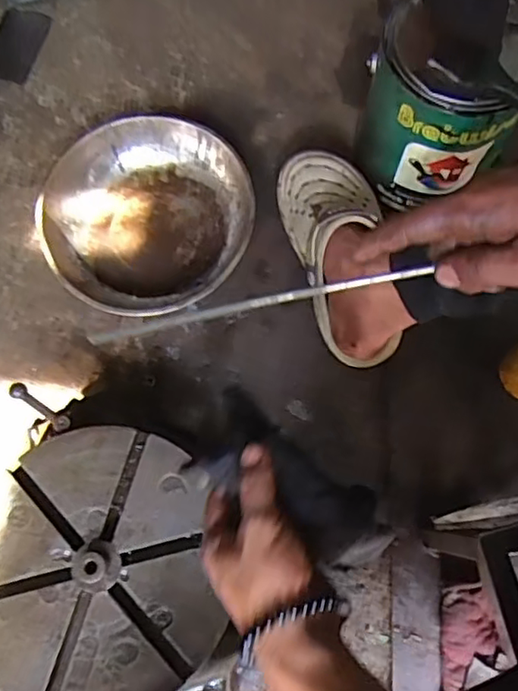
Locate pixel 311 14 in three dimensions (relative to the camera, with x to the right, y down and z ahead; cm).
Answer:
(8.5, -52.6, 96.4)

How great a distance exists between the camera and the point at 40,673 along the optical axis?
522 millimetres

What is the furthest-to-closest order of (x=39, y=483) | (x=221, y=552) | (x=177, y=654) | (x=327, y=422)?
1. (x=327, y=422)
2. (x=39, y=483)
3. (x=177, y=654)
4. (x=221, y=552)

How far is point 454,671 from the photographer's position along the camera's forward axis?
0.587m

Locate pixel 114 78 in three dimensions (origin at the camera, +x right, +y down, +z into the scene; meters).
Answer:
(-0.210, -0.391, 0.900)

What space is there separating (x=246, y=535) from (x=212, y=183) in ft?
1.829

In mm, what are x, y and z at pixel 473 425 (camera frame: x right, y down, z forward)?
(249, 93, 689)

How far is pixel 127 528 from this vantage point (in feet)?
1.816

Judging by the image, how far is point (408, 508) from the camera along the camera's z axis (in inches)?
25.56

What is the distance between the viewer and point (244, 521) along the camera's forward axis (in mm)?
362

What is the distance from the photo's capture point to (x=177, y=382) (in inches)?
28.29

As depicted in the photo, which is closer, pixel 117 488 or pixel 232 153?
pixel 117 488

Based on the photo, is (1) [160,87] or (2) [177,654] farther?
(1) [160,87]

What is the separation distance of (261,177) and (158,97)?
209mm

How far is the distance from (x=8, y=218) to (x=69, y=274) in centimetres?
17.3

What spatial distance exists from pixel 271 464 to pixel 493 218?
20.1cm

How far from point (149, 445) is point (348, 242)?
30.2 cm

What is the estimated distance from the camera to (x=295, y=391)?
0.708 m

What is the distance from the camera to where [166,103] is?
894 mm

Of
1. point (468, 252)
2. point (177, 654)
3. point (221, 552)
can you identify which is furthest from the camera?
point (177, 654)

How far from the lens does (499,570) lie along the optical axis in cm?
41.3

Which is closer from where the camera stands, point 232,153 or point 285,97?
point 232,153

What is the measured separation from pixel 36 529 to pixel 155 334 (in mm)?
269
